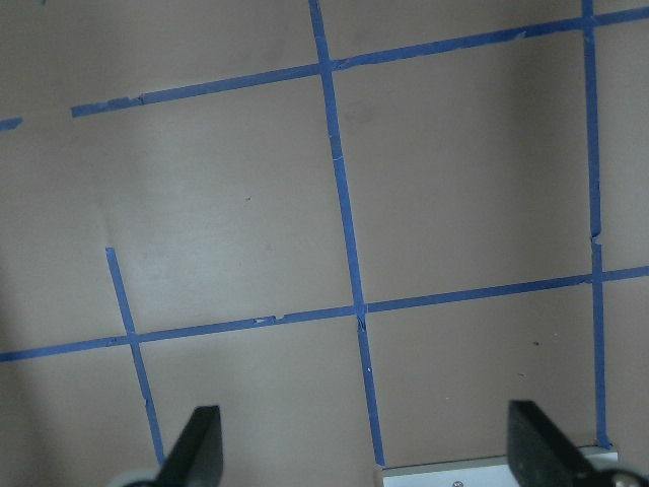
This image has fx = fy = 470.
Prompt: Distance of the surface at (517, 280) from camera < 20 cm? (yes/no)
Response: no

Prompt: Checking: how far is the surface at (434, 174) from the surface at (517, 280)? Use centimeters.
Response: approx. 14 cm

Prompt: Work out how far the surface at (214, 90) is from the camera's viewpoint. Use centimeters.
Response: approx. 45 cm

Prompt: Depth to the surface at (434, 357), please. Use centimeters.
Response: approx. 50 cm

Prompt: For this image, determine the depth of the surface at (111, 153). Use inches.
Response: approx. 18 in

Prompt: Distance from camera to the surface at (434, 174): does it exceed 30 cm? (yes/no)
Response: yes

